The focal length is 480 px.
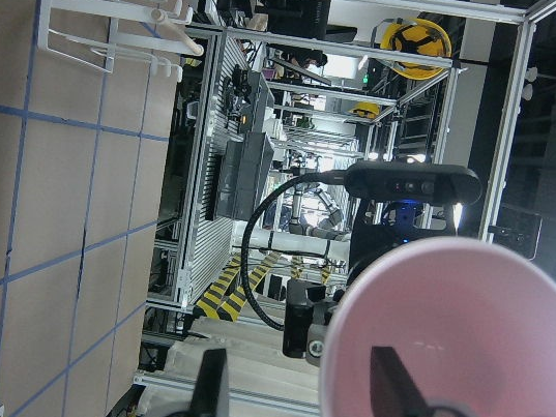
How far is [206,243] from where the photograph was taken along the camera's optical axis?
224.5 centimetres

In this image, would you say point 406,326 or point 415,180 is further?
point 415,180

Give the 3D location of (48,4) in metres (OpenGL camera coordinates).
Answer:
(-0.319, 0.283, -0.653)

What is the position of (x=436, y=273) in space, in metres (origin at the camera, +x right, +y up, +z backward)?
(0.059, -0.024, -0.182)

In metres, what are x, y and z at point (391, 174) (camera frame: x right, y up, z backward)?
(0.076, 0.023, -0.323)

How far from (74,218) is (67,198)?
5.5 centimetres

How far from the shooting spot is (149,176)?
1.252 m

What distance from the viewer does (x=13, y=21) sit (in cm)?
60.0

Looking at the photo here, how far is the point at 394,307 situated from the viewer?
0.190 m

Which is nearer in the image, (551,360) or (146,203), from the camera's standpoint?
(551,360)

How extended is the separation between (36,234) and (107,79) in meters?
0.330

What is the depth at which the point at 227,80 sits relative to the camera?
2017mm

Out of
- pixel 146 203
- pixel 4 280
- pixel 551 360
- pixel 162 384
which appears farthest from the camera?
pixel 162 384

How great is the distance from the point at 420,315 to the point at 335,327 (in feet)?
0.118

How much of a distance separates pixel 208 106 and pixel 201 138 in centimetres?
13.1

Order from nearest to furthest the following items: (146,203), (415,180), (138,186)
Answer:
(415,180) → (138,186) → (146,203)

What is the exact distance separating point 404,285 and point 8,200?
63.5cm

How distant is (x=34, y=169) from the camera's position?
70.9 centimetres

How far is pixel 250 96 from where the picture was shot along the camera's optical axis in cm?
246.1

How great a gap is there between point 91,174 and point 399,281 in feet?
2.721

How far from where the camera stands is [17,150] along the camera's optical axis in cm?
65.6

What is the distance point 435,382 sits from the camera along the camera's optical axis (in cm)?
19.2

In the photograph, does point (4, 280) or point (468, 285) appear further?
point (4, 280)
